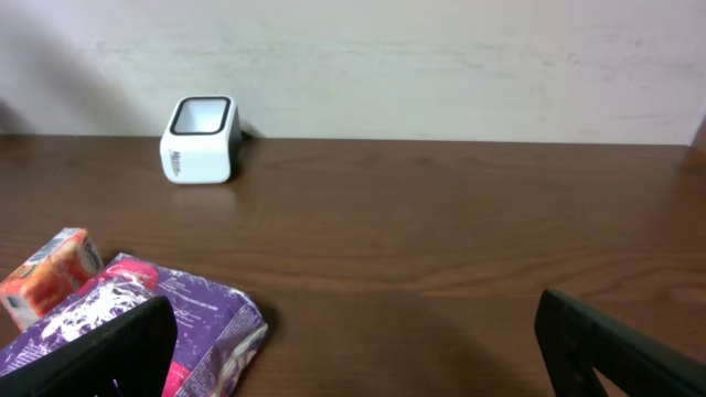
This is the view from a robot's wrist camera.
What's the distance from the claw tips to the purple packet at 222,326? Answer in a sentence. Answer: The purple packet at 222,326 lies roughly 155 mm from the fingertips.
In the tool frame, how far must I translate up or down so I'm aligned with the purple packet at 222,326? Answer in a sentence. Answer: The gripper's vertical error to the purple packet at 222,326, expressed in its own frame, is 93 mm down.
